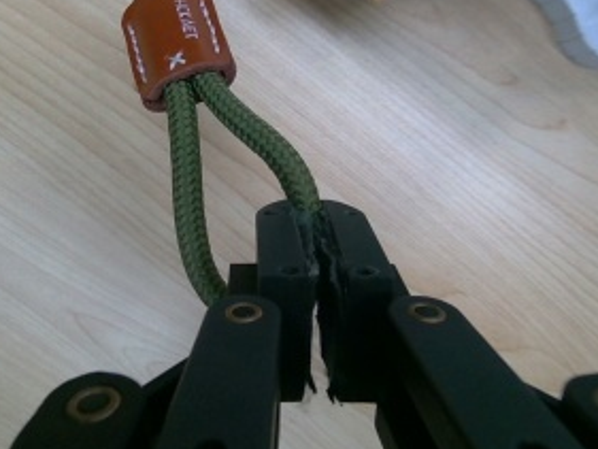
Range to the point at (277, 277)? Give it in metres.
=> ~0.079m
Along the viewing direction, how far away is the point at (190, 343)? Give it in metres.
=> ~0.238m
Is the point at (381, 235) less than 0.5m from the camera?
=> Yes
